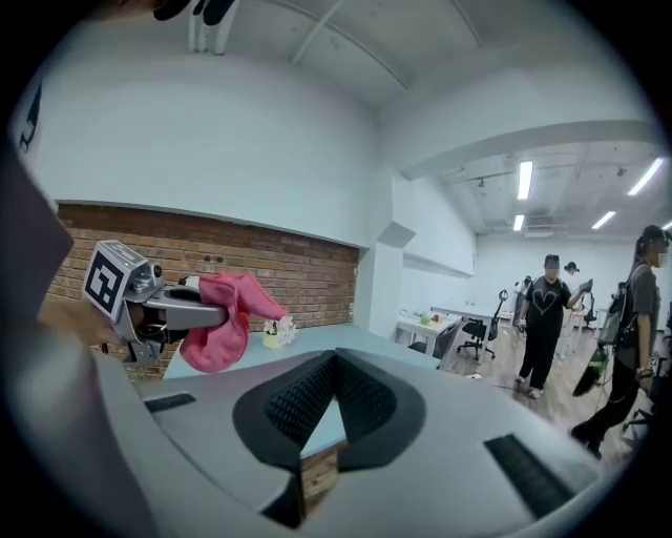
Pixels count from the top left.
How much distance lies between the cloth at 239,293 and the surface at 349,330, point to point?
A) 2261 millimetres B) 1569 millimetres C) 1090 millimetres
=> C) 1090 millimetres
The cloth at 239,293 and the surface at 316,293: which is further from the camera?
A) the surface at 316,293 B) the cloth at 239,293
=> A) the surface at 316,293
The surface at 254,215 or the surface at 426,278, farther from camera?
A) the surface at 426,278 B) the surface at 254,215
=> A) the surface at 426,278
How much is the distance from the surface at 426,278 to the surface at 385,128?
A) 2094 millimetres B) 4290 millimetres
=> A) 2094 millimetres
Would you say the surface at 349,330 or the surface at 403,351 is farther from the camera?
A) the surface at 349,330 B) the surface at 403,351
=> A) the surface at 349,330
